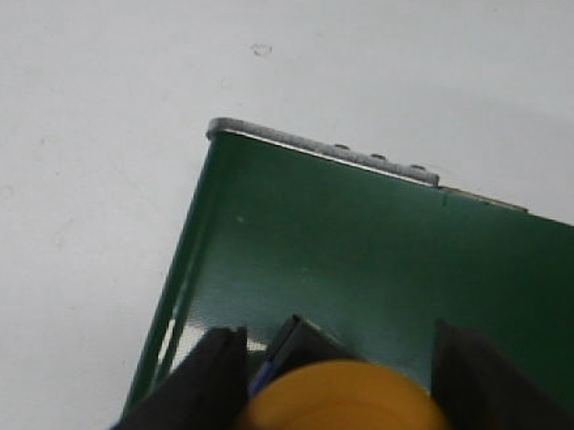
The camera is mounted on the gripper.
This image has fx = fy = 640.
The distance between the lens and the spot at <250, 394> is 143 millimeters.
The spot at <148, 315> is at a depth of 271 millimeters.
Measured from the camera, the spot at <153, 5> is 306 millimeters away.
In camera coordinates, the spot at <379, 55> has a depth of 304 millimeters.
